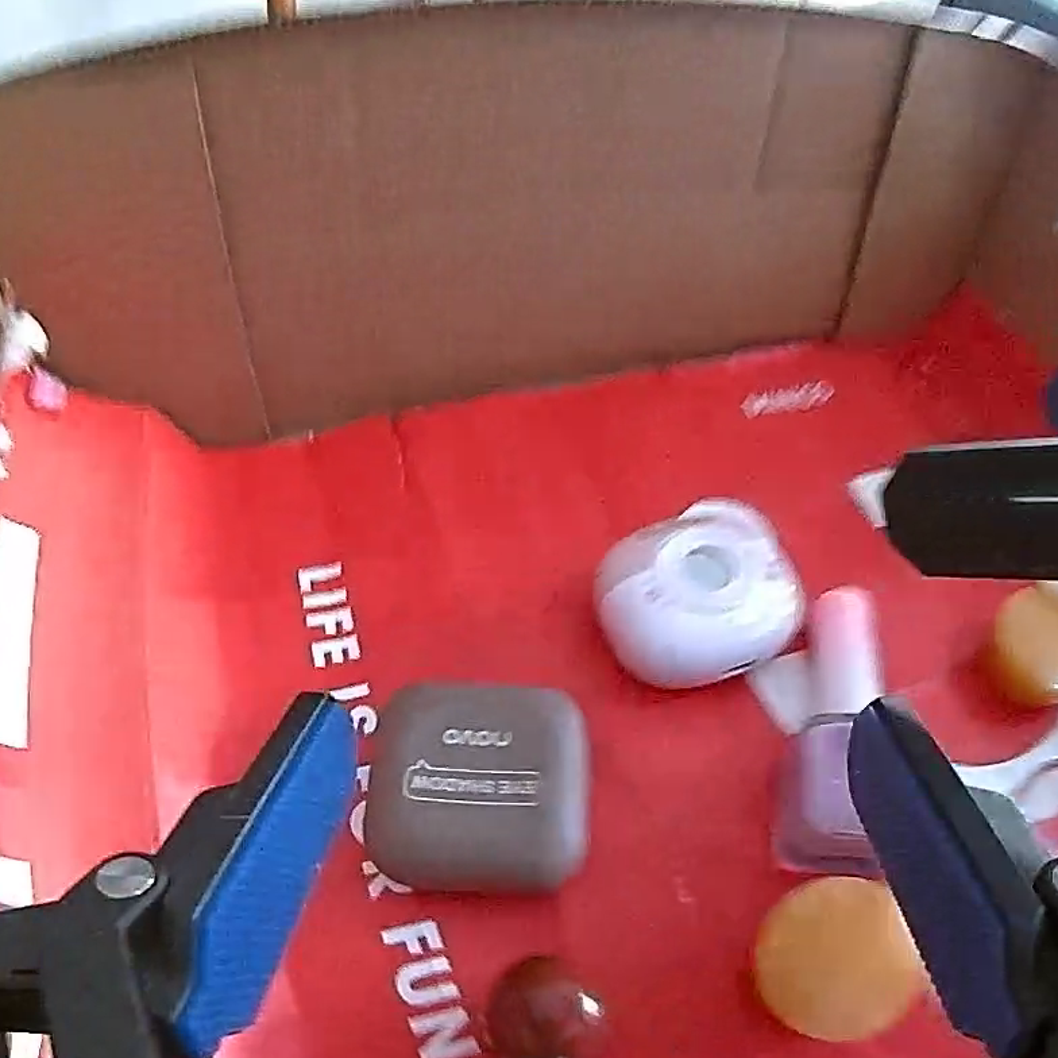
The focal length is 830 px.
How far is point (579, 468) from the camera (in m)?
0.265
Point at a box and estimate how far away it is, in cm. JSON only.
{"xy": [498, 226], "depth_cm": 23.4}
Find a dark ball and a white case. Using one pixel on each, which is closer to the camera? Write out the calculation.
Dark ball: at (541, 1008), depth ≈ 13.8 cm
White case: at (697, 593), depth ≈ 20.7 cm
Comparison: 13.8 < 20.7
Answer: dark ball
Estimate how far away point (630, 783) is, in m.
0.196
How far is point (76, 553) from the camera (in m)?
0.182
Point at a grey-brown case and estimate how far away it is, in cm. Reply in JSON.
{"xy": [487, 809], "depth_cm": 16.9}
